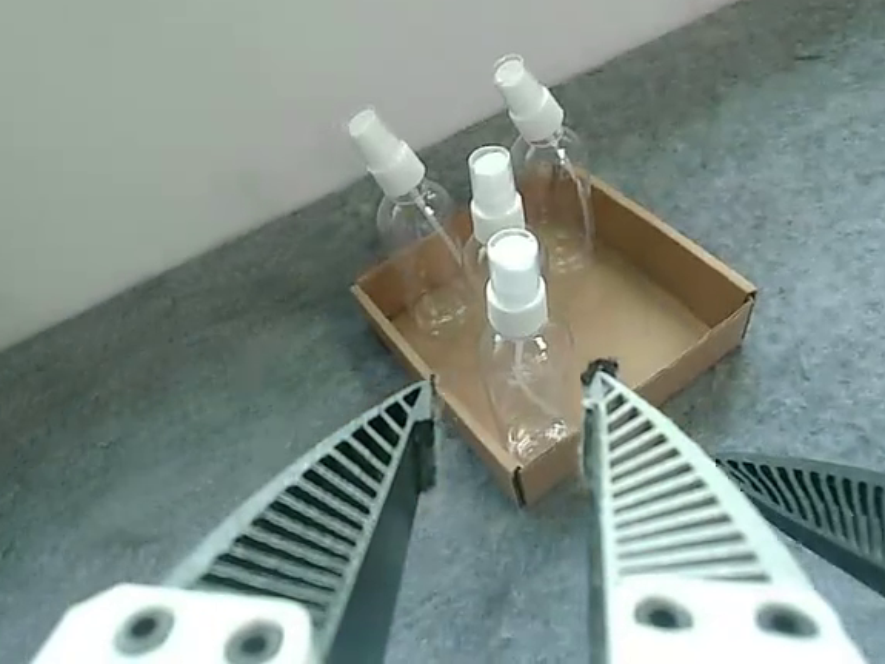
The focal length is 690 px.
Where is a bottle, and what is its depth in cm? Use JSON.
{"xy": [414, 217], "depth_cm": 35.3}
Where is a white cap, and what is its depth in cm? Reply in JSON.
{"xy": [397, 167], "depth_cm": 32.5}
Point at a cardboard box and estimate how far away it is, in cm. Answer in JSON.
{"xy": [657, 305], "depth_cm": 39.4}
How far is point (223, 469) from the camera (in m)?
0.380
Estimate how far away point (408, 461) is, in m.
0.115
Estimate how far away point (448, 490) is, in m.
0.348
